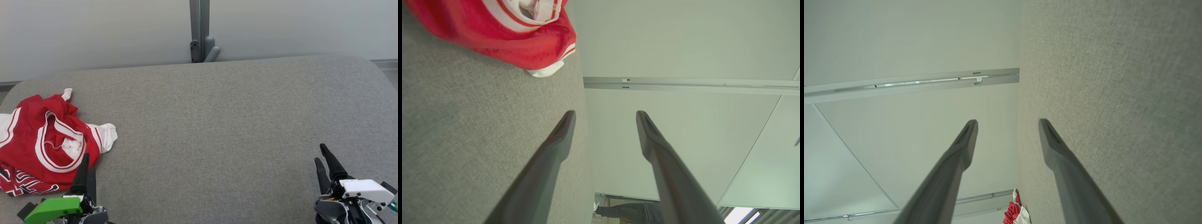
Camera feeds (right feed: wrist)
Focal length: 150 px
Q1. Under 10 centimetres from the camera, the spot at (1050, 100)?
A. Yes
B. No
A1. B.

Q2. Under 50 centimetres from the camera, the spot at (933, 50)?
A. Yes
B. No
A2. B.

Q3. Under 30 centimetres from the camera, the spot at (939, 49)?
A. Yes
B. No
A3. B.

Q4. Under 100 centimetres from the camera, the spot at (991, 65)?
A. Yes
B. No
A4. A.

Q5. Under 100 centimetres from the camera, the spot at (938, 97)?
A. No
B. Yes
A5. B.

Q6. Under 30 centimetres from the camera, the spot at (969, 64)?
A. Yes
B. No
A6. B.

